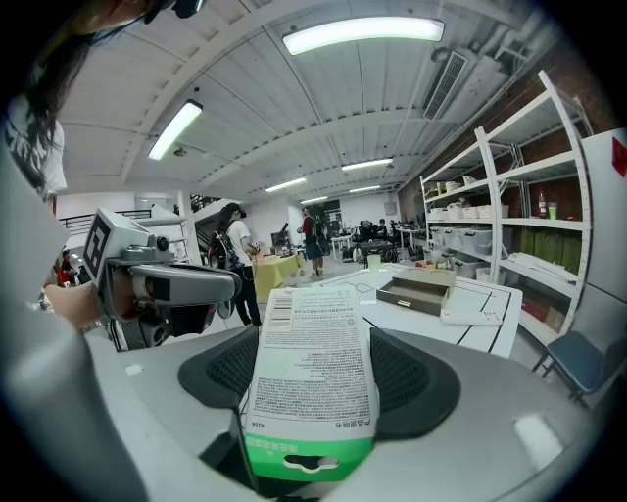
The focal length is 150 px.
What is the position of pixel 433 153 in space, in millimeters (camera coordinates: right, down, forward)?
(2929, -2443, 2565)

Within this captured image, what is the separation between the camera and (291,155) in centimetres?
298.7

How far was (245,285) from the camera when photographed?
146.5 cm

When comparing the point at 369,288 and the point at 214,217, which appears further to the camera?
the point at 214,217

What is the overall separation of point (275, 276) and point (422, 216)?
428.7 centimetres

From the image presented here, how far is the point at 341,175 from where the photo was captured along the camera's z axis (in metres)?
4.62

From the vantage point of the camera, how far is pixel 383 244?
2729 millimetres

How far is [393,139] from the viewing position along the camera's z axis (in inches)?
102.42

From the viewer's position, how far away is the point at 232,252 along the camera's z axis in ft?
4.52

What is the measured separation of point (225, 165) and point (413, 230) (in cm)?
524.2

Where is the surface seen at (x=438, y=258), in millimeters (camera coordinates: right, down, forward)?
(2320, 73, 2243)

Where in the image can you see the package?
(312,377)

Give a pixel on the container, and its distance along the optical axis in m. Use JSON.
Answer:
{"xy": [416, 291], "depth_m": 0.518}

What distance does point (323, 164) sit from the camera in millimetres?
3704

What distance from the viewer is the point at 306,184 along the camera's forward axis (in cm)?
503.5

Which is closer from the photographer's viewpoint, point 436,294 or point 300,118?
point 436,294

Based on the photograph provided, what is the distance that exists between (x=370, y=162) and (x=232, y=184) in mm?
3780

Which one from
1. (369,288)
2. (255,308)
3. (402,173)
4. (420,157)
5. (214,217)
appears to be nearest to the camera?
(369,288)

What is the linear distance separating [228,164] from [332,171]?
2913mm
